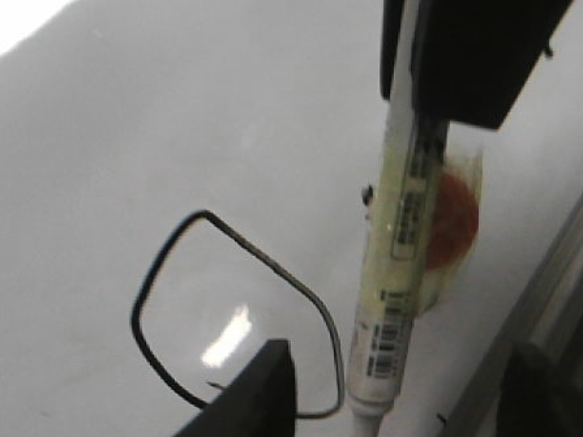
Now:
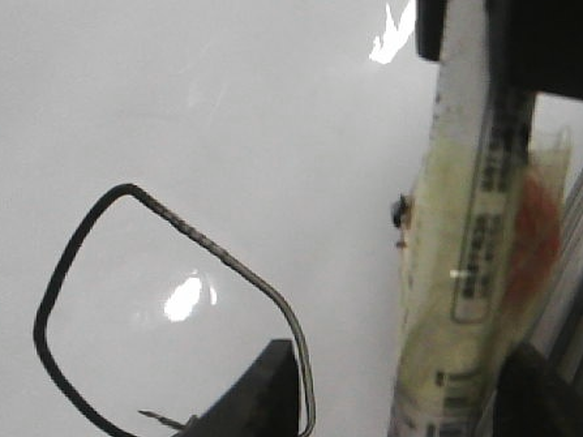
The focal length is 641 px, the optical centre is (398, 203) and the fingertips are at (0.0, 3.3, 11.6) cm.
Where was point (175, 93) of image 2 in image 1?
[237, 140]
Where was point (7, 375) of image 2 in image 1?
[111, 350]
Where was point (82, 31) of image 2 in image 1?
[169, 93]
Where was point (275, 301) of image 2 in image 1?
[314, 303]
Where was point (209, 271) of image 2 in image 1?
[264, 278]
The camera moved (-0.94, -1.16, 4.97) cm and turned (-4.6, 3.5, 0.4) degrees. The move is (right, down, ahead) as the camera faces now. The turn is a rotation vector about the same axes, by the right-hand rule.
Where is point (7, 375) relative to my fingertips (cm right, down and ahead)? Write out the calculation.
Match in image 1: (111, 350)
Lens distortion: small
Corrected for the turn = (111, 350) rotated by (4.6, -3.5, -0.4) degrees = (68, 302)
Parallax in y = 302 - 375 = -73 px
Pixels from centre = 302 - 203 = 99 px
Depth = (focal length * move down - pixels from centre * move ahead) / parallax = (641 * (-1.16) - 99 * 4.97) / (-73) = (-743.56 - 492.03) / (-73) = -1235.59 / (-73) = 16.9 cm
Right of the camera: about -10.1 cm
Down from the camera: about 4.5 cm
Offset = (right, down, depth) - fingertips = (-10.1, 4.5, 16.9) - (0.0, 3.3, 11.6) = (-10.1, 1.2, 5.3) cm
Between the fingers? no
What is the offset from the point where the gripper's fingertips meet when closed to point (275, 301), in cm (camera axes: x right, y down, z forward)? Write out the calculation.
Match in image 1: (314, 303)
Lens distortion: small
Corrected for the turn = (314, 303) rotated by (4.6, -3.5, -0.4) degrees = (275, 252)
Parallax in y = 252 - 301 = -49 px
Pixels from centre = 252 - 203 = 49 px
Depth = (focal length * move down - pixels from centre * move ahead) / parallax = (641 * (-1.16) - 49 * 4.97) / (-49) = (-743.56 - 243.53) / (-49) = -987.09 / (-49) = 20.1 cm
Right of the camera = (x - centre x) * depth / focal length = (275 - 398) * 20.1 / 641 = -3.9 cm
Down from the camera = (y - centre y) * depth / focal length = (301 - 203) * 20.1 / 641 = 3.1 cm
Offset = (right, down, depth) - fingertips = (-3.9, 3.1, 20.1) - (0.0, 3.3, 11.6) = (-3.9, -0.2, 8.5) cm
Between the fingers? no
